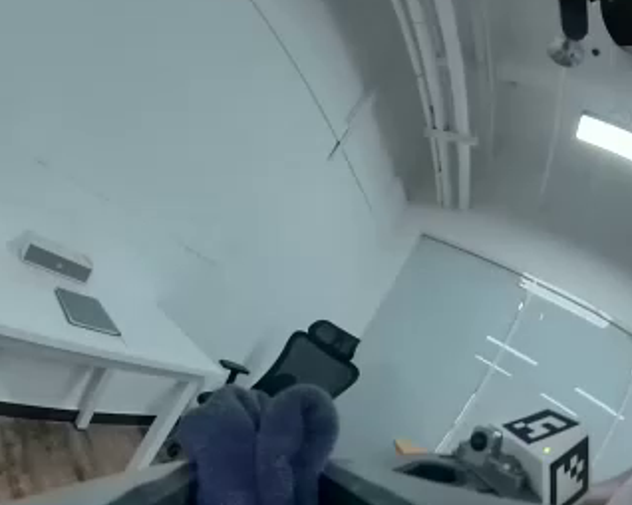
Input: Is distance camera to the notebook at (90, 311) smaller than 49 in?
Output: yep
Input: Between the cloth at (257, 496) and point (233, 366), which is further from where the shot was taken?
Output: point (233, 366)
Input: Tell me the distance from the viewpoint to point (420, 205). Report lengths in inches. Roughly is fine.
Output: 102 in
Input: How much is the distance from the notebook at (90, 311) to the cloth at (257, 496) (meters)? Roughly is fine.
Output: 0.78 m
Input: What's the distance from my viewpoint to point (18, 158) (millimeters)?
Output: 615 mm
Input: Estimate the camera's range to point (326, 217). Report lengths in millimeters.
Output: 1868 mm
